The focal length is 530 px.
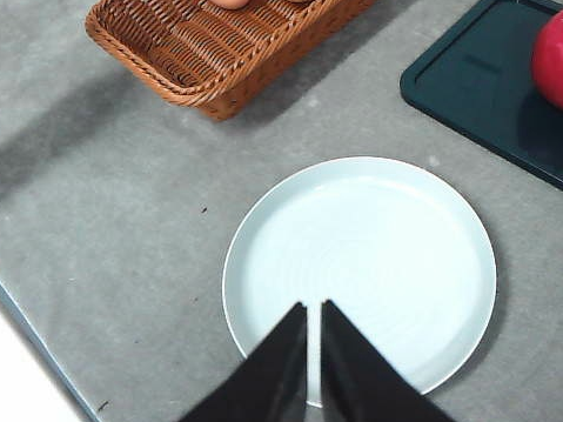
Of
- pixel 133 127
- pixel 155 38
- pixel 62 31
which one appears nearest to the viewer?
pixel 133 127

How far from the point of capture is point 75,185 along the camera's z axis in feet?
1.589

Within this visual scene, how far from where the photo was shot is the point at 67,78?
56.6 cm

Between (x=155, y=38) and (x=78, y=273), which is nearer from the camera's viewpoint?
(x=78, y=273)

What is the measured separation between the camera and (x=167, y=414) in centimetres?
36.0

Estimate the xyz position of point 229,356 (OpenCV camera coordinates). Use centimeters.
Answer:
(-3.5, 10.0, 36.9)

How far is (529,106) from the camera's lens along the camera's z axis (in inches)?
16.13

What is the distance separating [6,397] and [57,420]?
0.047 metres

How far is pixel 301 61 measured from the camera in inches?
19.61

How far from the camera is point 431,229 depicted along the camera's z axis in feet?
1.234

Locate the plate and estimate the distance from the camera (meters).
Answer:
(360,269), 0.375 meters

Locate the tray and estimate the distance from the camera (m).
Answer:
(514, 100), 0.416 m

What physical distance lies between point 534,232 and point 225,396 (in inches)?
13.15

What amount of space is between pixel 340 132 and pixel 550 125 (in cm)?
16.5

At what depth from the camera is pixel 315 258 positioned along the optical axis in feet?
1.272

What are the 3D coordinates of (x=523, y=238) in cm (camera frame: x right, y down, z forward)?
(16.8, 1.9, 36.1)

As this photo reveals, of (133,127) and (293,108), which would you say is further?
(133,127)

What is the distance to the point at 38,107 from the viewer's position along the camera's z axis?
1.808ft

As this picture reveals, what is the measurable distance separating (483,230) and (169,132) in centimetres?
29.0
